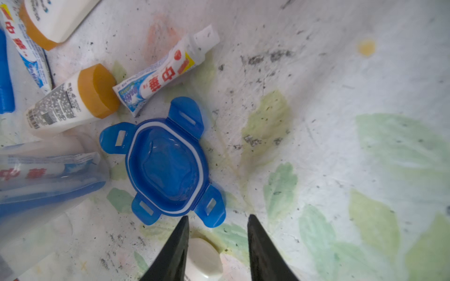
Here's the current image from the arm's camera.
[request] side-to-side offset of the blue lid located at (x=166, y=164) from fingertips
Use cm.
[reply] left: 4.8
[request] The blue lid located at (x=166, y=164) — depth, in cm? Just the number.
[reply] 14.2
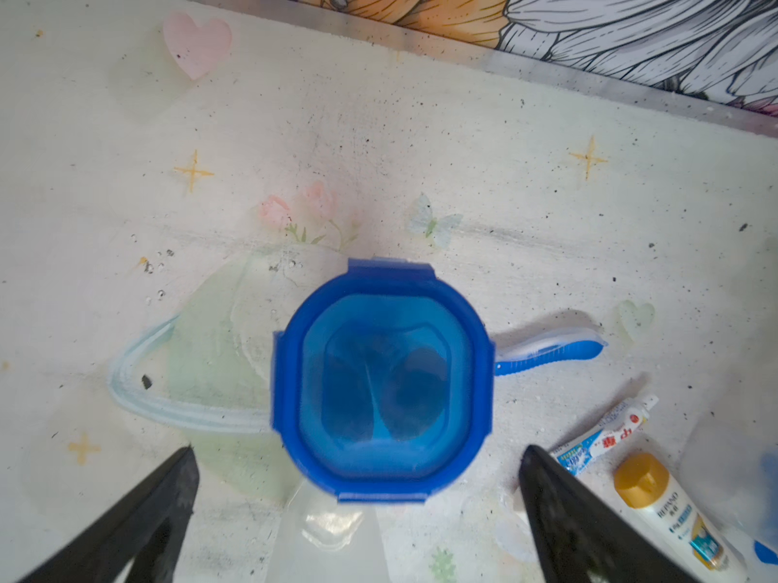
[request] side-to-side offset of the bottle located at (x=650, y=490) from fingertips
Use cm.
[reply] right: 23.4
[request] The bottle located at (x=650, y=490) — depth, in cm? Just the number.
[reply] 26.6
